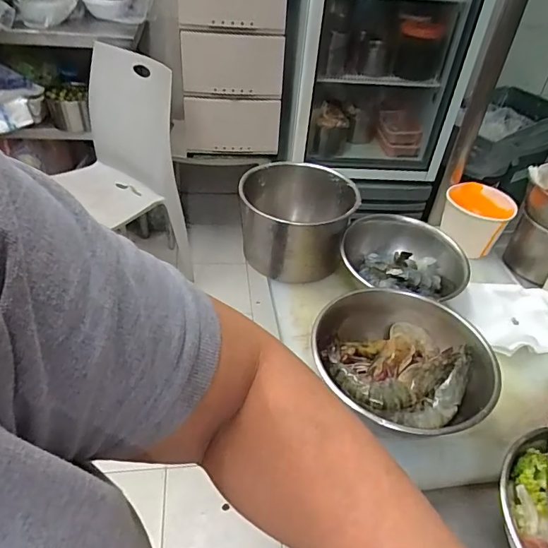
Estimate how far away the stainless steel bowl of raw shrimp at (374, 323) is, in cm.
44.3
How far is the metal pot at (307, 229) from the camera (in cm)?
59.5
